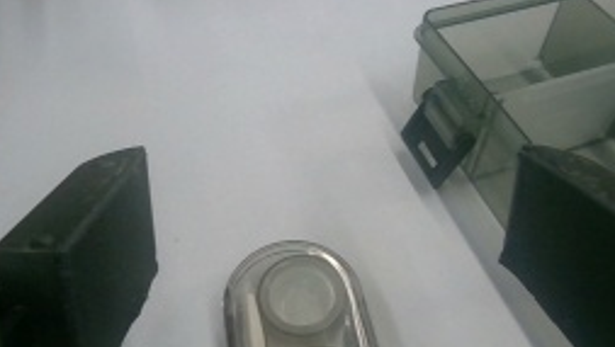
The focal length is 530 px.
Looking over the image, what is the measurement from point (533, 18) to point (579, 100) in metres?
0.04

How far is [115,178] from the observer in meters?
0.09

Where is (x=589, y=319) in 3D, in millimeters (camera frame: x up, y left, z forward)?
(-23, -43, 81)

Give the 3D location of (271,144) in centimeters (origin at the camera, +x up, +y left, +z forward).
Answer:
(1.1, 1.5, 21.1)

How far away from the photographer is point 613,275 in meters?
0.08

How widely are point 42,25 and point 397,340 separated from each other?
228 millimetres

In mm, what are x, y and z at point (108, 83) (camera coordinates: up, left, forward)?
(40, 89, 235)

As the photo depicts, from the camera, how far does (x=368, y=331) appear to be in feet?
0.49

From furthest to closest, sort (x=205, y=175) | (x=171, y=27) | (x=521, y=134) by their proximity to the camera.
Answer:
1. (x=171, y=27)
2. (x=205, y=175)
3. (x=521, y=134)

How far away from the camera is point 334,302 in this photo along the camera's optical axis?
151mm

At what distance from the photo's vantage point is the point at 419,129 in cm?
19.5

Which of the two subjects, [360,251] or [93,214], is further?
[360,251]

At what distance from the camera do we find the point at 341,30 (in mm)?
258

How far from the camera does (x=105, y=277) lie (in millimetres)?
79

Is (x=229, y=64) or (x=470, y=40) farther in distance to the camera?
(x=229, y=64)

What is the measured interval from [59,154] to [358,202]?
121mm

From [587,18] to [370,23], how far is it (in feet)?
0.32

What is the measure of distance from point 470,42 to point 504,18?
16 millimetres

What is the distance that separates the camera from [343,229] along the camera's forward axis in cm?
18.6

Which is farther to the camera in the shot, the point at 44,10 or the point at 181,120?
the point at 44,10

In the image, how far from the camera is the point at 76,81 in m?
0.24

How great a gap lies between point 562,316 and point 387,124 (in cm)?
13.6

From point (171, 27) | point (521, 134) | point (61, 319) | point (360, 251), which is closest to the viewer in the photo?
point (61, 319)
